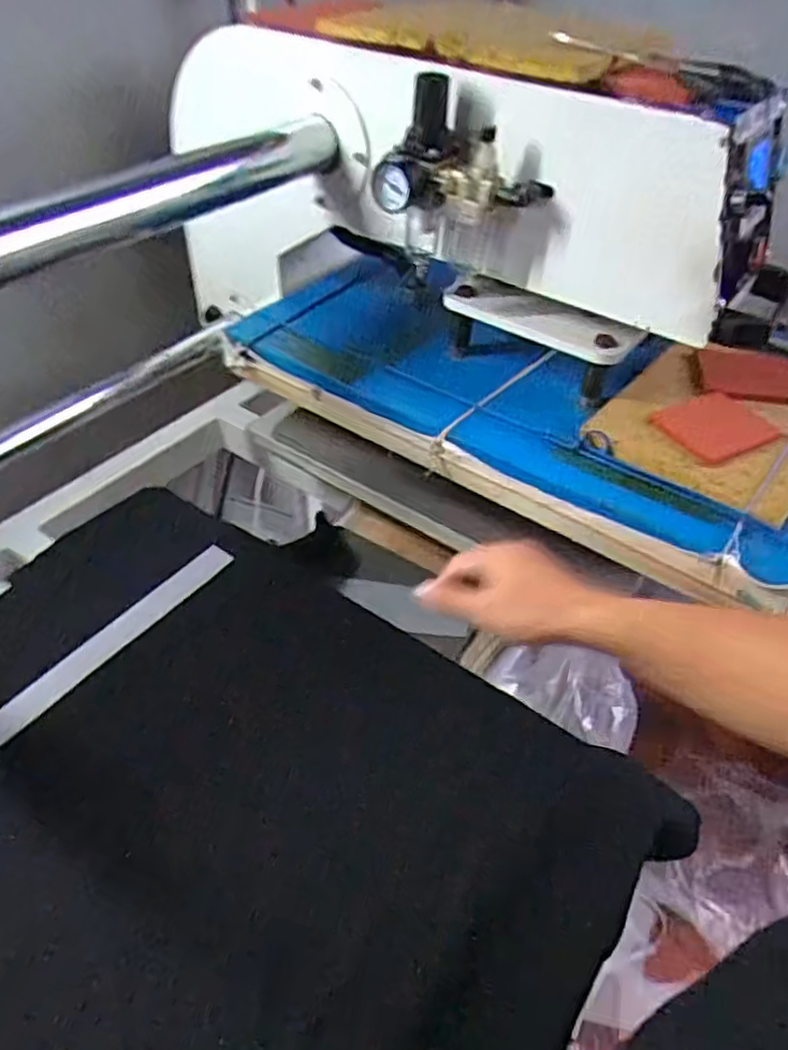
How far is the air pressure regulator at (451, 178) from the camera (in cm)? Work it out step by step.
Edge pixels: (421, 71), (518, 209)
True span ≈ 13.8 cm
Apparent span = sqrt((518 - 421)^2 + (209 - 71)^2) = 169 px
Focal length ≈ 690 px
Distance from the camera = focal length * true span / apparent span = 690 * 13.8 / 169 = 56.3 cm
